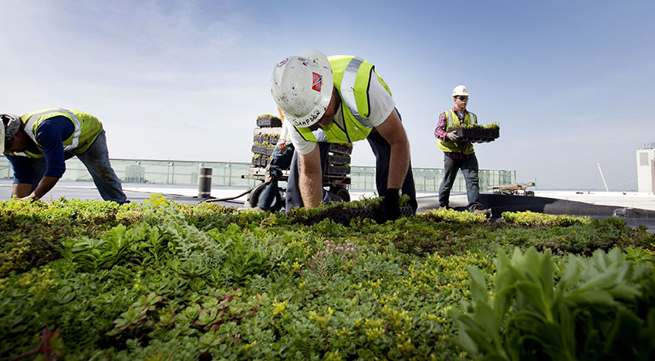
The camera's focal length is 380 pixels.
What distance is the bending worker at <340, 120> from the camera at? No need to be exact.
Answer: 1.6 meters
Hey, how wide's the white hard hat at <302, 87>? No need to be exact.
Answer: 0.2 meters
How about the bending worker at <340, 120>, does it exceed 1 meter across?
Answer: No
Could you work out the distance between the white t-shirt at <374, 117> and the dark work pants at <380, 172>? No need to be exact.
Answer: 0.5 meters
Based on this photo, what's the distance between the white hard hat at <302, 87> and the bending worker at <340, 120>? No need to be exact.
Answer: 0.3 meters
